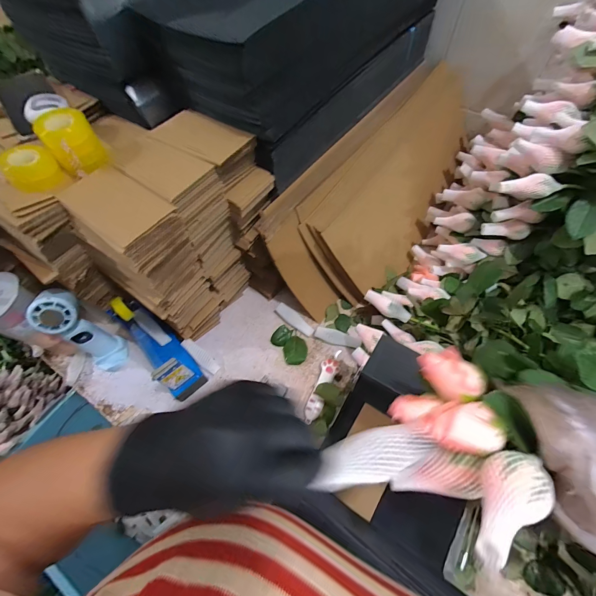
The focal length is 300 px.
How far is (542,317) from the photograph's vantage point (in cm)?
49.3

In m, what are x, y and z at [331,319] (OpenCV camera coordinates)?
(0.068, 0.043, 0.616)

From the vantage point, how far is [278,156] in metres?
0.461

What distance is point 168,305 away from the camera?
47.9 centimetres

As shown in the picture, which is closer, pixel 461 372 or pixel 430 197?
pixel 461 372

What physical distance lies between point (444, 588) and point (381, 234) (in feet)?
1.705

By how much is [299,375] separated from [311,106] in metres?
0.455

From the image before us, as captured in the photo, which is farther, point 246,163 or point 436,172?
point 436,172

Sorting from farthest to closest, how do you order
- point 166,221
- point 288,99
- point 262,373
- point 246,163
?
1. point 262,373
2. point 246,163
3. point 288,99
4. point 166,221

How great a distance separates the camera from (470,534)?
419 mm

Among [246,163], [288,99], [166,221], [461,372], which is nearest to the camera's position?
[461,372]

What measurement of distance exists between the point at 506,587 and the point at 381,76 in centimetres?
86.7

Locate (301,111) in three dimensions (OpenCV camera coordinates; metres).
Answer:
(0.005, -0.283, 0.459)

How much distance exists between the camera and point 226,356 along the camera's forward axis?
59.3 cm

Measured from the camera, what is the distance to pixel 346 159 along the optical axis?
0.565m

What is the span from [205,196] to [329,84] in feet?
0.930

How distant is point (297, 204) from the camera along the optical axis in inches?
20.44

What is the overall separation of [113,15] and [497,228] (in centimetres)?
65.2

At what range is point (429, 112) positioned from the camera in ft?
2.131

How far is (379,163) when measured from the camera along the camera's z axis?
590 millimetres

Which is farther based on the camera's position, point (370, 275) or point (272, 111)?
point (370, 275)

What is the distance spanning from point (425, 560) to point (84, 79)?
895 millimetres

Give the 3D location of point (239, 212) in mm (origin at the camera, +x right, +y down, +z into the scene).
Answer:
(-89, -131, 461)
